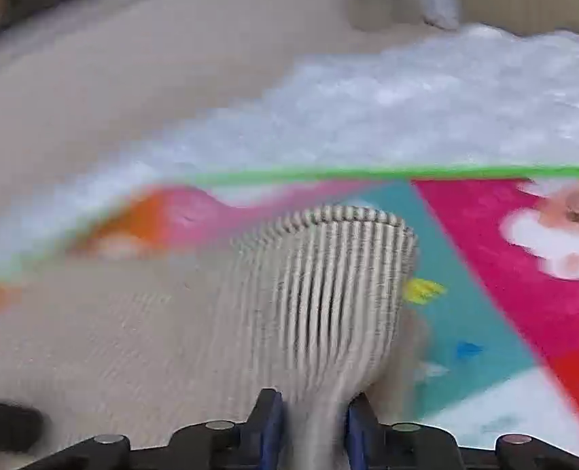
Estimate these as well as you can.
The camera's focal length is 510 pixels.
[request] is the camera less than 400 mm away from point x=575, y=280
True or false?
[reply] True
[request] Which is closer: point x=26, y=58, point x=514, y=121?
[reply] Point x=514, y=121
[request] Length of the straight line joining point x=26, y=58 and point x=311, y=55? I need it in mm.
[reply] ~861 mm
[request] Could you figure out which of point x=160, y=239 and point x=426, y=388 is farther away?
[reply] Point x=160, y=239
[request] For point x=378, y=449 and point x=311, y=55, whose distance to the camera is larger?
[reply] Point x=311, y=55
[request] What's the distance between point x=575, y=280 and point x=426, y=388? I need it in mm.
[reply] ~103 mm
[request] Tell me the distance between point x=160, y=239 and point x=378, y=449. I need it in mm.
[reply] ~319 mm
